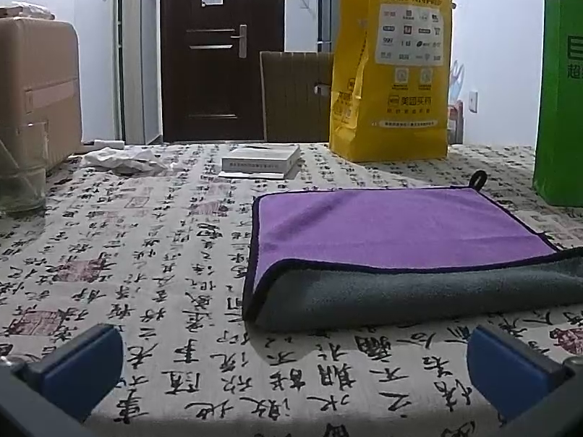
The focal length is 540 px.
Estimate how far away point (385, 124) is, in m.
0.85
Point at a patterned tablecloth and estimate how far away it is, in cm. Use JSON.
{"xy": [170, 292], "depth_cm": 40.2}
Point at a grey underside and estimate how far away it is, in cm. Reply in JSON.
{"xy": [432, 295], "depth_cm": 36.2}
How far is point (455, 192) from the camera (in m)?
0.68
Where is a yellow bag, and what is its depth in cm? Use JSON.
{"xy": [390, 68], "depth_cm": 81.8}
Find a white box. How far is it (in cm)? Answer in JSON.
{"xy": [260, 160], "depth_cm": 77.6}
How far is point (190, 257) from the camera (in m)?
0.47
